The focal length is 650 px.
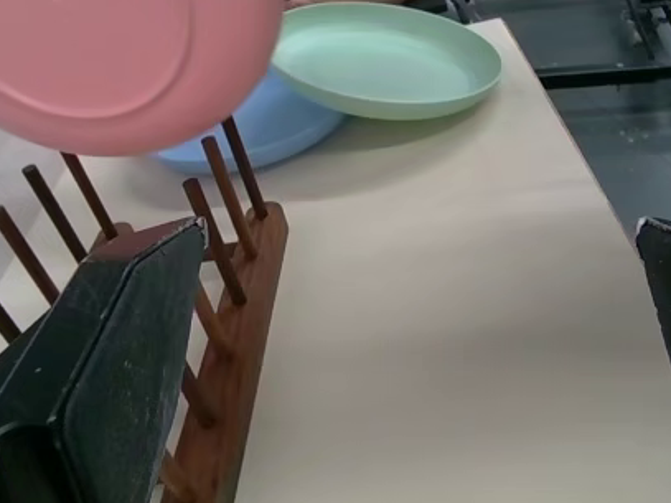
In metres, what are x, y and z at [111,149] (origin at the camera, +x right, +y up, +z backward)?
(-0.115, 0.053, -0.337)

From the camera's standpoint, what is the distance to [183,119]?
1.046ft

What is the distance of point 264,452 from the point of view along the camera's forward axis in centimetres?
28.9

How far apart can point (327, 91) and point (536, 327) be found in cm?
22.2

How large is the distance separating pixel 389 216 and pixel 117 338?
13.25 inches

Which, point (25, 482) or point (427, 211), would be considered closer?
point (25, 482)

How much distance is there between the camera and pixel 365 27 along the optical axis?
0.59 m

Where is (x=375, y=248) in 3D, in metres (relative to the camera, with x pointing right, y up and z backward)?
(0.023, 0.002, -0.381)

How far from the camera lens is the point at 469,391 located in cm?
29.1

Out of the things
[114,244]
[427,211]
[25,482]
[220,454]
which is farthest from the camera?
[427,211]

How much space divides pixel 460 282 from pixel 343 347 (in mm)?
72

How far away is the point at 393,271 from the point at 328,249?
4.6 centimetres

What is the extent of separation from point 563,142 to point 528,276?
13.5 centimetres

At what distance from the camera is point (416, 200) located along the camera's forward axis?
41.1 cm

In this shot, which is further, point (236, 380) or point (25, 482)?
point (236, 380)

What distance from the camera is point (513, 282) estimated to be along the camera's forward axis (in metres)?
0.34

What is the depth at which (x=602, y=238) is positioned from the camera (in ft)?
1.15

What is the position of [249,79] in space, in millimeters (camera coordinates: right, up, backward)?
(-41, 82, -307)

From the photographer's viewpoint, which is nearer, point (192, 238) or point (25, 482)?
point (25, 482)

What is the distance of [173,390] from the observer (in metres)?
0.09

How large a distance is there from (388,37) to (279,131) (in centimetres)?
16.1

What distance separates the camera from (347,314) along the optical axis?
1.125ft

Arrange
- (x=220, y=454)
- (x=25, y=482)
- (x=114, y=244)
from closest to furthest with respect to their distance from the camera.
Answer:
(x=25, y=482) < (x=114, y=244) < (x=220, y=454)
